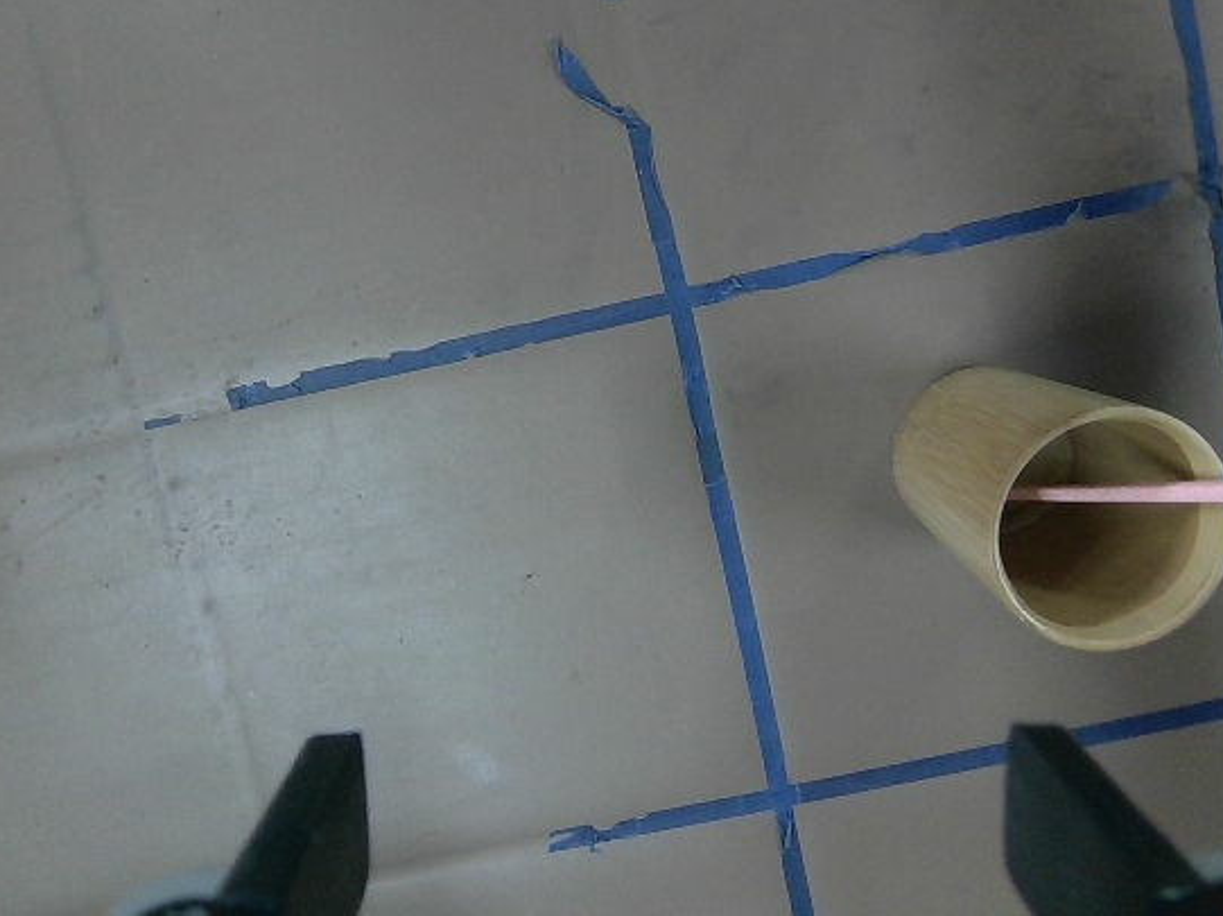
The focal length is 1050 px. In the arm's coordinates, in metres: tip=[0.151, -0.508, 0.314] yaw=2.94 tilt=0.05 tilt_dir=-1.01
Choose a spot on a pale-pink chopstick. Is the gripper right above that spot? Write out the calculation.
Pale-pink chopstick: pixel (1208, 491)
Where the gripper would land: (655, 462)
Error right in the image ≈ 0.178 m
Error up in the image ≈ 0.006 m, after correcting for the viewing angle (in raw pixels, the point is below the landing spot)
Image right, in the arm's axes = (cos(yaw), sin(yaw)) = (cos(2.94), sin(2.94)) = (-0.980, 0.200)
Image up, in the arm's axes = (-sin(yaw), cos(yaw)) = (-0.200, -0.980)
Move = error right * image right + error up * image up = 0.178 * (-0.980, 0.200) + 0.006 * (-0.200, -0.980) = (-0.176, 0.030) m
Goal = tip + move = (0.151, -0.508) + (-0.176, 0.030) = (-0.025, -0.478) m
Distance to move = sqrt((-0.176)^2 + 0.030^2) = 0.179 m
Lined up (within 0.02 m)? 0.179 >= 0.02, so no
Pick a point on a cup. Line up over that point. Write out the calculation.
Cup: pixel (1102, 577)
Where the gripper would land: (655, 462)
Error right in the image ≈ 0.165 m
Error up in the image ≈ -0.035 m
Image right, in the arm's axes = (cos(yaw), sin(yaw)) = (cos(2.94), sin(2.94)) = (-0.980, 0.200)
Image up, in the arm's axes = (-sin(yaw), cos(yaw)) = (-0.200, -0.980)
Move = error right * image right + error up * image up = 0.165 * (-0.980, 0.200) + (-0.035) * (-0.200, -0.980) = (-0.155, 0.067) m
Goal = tip + move = (0.151, -0.508) + (-0.155, 0.067) = (-0.004, -0.441) m
Distance to move = sqrt((-0.155)^2 + 0.067^2) = 0.169 m
Already lined up (within 0.02 m)? 0.169 >= 0.02, so no
